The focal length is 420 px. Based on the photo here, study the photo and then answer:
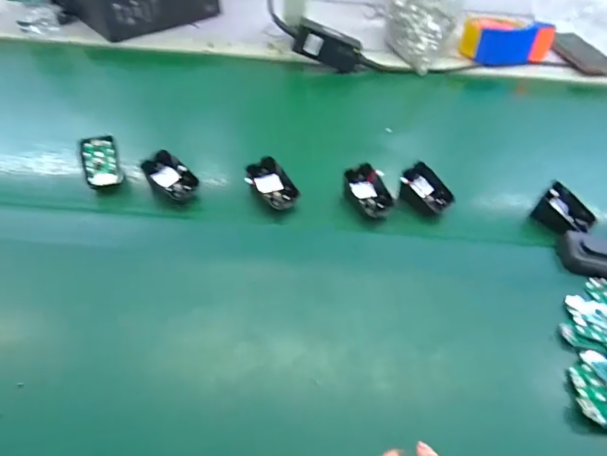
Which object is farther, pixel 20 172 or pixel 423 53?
pixel 423 53

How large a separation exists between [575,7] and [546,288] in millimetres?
747

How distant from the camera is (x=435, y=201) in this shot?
20.65 inches

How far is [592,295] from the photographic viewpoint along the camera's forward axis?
45.3 centimetres

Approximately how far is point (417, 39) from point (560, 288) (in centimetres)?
50.1

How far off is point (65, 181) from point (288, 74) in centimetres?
42.8

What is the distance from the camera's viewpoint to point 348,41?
2.299ft

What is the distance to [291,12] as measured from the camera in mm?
708

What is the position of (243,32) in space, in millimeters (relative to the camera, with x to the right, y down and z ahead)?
(-117, -381, 817)

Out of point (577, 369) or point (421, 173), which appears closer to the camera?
point (577, 369)

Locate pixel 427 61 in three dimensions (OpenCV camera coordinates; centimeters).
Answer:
(22.3, -30.0, 75.5)

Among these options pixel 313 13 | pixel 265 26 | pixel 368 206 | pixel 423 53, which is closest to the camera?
pixel 368 206

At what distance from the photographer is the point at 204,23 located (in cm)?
83.4

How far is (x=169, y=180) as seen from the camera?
1.695 feet

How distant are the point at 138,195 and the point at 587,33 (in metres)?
0.954

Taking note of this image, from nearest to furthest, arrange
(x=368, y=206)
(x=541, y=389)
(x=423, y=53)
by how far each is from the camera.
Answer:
(x=541, y=389), (x=368, y=206), (x=423, y=53)

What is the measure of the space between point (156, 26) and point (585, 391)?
850 mm

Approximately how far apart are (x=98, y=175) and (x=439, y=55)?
608mm

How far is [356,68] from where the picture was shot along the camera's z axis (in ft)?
2.524

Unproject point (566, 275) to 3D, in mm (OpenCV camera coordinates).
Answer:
(295, 53, 470)

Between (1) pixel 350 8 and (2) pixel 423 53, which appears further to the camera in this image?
(1) pixel 350 8

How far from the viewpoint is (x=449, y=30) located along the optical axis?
76.3 cm

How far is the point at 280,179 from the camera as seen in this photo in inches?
20.73
